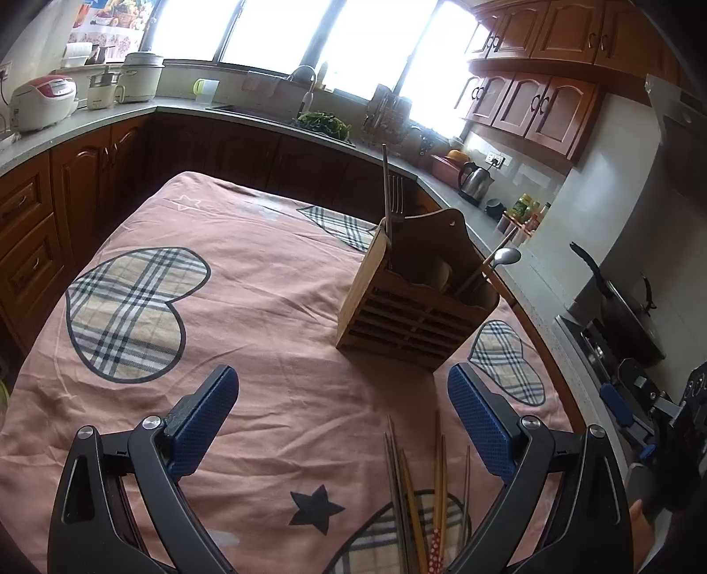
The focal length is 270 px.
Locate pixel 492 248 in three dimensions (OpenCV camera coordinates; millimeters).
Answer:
(480, -129, 756)

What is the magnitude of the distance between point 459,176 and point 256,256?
4.700ft

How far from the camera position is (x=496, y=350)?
0.42 meters

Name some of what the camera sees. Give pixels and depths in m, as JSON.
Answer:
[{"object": "pink tablecloth", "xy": [248, 274], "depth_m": 0.340}, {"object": "dark star", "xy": [316, 510], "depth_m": 0.160}, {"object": "slatted wooden utensil holder", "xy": [416, 309], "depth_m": 0.269}, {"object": "chopsticks", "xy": [412, 505], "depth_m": 0.182}]

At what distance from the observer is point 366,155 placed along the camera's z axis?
1202 mm

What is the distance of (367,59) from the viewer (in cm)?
139.7

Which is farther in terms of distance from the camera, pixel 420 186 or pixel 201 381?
pixel 420 186

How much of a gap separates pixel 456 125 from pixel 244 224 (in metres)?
2.03

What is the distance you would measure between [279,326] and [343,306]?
87mm

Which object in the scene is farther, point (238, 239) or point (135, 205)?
point (135, 205)

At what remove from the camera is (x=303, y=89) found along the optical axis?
135.3 cm

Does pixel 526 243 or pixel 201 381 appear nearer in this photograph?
pixel 201 381

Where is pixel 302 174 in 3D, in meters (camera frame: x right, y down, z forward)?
(-0.184, -0.561, 1.240)

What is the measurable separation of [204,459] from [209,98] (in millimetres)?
1739

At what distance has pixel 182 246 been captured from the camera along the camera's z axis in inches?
12.80

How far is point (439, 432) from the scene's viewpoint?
0.26 metres

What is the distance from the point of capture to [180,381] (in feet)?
0.65

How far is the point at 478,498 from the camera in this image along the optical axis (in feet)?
0.66
